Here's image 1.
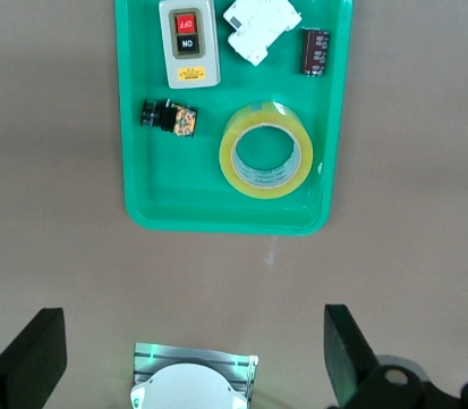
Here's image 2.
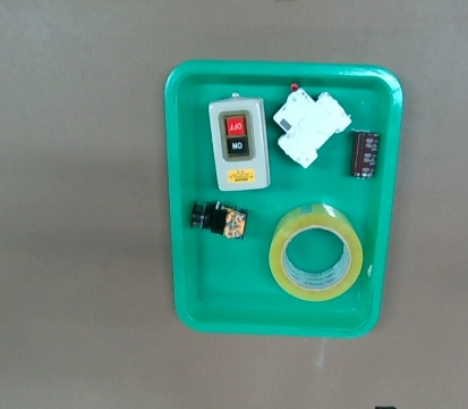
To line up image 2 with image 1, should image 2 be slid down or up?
Up

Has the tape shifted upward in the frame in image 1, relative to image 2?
Yes

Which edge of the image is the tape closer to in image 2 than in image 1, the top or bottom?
Bottom

